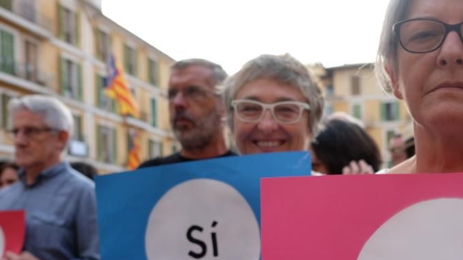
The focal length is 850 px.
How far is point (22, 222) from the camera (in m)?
1.983
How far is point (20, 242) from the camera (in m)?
1.973
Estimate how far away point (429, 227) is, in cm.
108.2
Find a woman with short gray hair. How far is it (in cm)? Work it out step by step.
Pixel: (280, 77)
Opposite edges: (226, 80), (322, 95)
Size in pixels = √((322 − 226)² + (95 − 80)²) = 97 px
Physical size ≈ 17.2 cm
Depth = focal length × physical size / size in pixels = 850 × 17.2 / 97 = 150.7 cm
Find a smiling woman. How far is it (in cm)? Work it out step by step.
Pixel: (272, 105)
Opposite edges: (251, 153), (294, 58)
Size in pixels = √((294 − 251)² + (153 − 58)²) = 104 px
Physical size ≈ 18.3 cm
Depth = focal length × physical size / size in pixels = 850 × 18.3 / 104 = 149.6 cm
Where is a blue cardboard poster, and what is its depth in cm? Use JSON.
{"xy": [181, 237], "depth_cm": 139.3}
